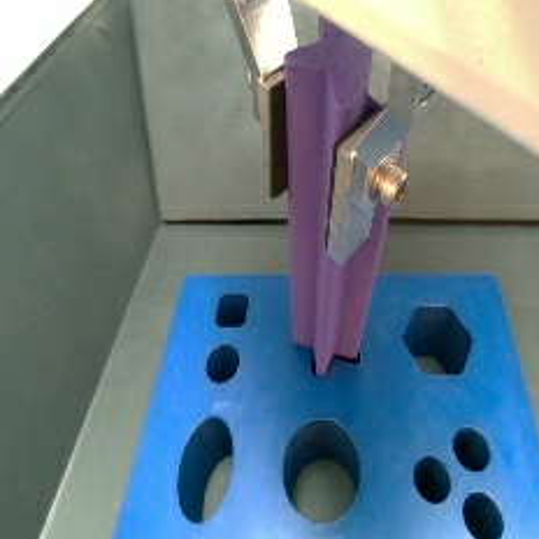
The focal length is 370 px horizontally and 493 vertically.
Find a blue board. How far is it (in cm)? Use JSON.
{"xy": [435, 428], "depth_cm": 20.4}
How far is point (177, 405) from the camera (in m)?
0.228
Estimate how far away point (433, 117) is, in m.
0.337
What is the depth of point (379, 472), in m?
0.195
